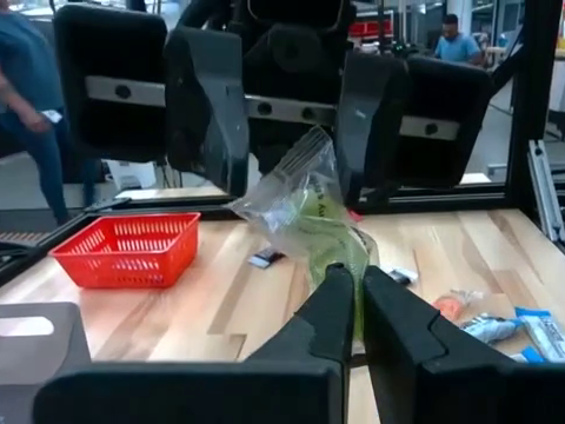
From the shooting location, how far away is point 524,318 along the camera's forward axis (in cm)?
32.6

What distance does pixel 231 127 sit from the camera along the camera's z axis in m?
0.120

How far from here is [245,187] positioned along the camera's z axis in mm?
109

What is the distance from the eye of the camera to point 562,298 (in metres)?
0.357

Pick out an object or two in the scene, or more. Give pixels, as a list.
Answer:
- clear-wrapped green candy (320, 226)

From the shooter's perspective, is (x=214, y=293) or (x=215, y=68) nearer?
(x=215, y=68)

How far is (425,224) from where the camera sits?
1.797ft

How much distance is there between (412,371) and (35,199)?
4383 millimetres

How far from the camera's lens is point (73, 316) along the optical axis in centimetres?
31.4

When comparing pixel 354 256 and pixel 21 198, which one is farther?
pixel 21 198

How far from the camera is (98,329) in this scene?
0.423 meters

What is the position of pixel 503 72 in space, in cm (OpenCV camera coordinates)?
(30.2, -19.2, 49.4)

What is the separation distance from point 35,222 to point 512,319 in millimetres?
3710

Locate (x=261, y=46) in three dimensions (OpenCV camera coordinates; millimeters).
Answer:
(-9, -75, 174)

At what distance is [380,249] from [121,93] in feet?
1.305

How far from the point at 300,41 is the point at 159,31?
0.060 meters

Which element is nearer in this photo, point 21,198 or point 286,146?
point 286,146

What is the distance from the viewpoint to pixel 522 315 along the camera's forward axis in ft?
1.086
